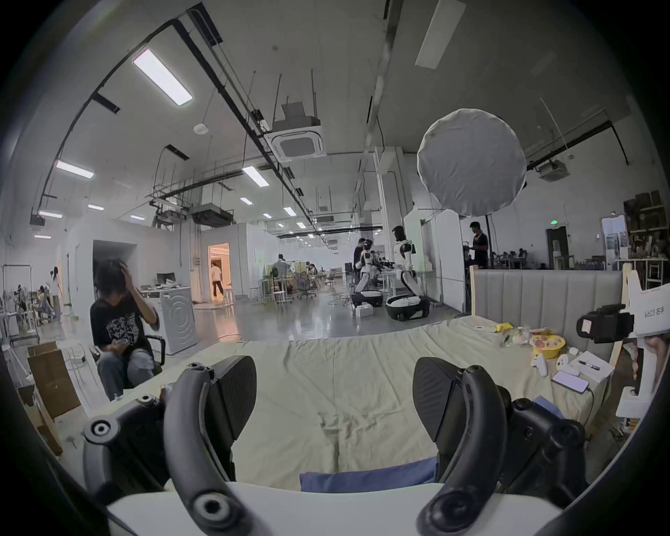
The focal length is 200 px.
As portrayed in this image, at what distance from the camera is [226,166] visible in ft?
19.297

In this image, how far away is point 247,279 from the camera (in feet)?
22.691

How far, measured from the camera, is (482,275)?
1.154 meters

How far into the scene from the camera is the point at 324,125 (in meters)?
4.933

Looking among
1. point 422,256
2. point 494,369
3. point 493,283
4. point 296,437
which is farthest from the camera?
point 422,256

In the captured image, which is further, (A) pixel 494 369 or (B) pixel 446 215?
(B) pixel 446 215

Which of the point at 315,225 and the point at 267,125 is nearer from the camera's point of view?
the point at 267,125

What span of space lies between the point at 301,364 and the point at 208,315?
5.026 meters

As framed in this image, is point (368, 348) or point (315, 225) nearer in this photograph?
point (368, 348)

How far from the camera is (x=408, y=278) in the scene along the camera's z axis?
3151 mm

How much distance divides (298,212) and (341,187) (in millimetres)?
2247

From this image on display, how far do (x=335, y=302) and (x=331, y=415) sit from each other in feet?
16.298

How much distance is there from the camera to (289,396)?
0.626 m

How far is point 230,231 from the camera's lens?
700.2cm

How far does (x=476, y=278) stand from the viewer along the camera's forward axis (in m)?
1.237

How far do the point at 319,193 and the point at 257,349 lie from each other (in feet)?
27.118

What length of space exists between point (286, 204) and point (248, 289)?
12.078 feet

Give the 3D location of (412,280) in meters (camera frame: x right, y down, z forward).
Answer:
(1.298, 0.199, 3.155)

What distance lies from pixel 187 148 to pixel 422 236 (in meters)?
7.535

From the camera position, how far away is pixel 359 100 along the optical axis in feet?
12.931

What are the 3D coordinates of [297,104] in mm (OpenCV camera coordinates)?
(-982, -4228, 3917)

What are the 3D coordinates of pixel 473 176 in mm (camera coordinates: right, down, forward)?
(992, -664, 1108)

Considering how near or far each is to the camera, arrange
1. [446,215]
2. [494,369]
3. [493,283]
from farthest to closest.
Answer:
[446,215], [493,283], [494,369]
